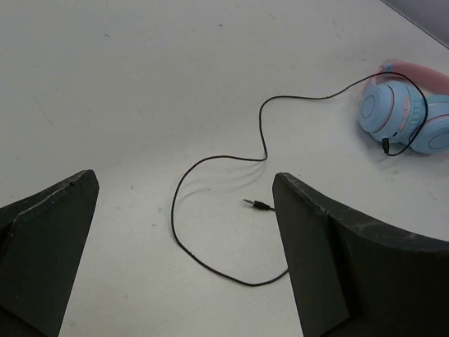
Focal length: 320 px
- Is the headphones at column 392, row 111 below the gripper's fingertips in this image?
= No
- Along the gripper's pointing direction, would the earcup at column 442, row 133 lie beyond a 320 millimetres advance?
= No
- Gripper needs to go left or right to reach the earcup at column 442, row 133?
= right
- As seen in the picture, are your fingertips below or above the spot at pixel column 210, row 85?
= Below
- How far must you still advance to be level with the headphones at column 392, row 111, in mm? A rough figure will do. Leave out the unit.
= 221
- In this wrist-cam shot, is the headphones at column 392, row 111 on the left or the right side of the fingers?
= right
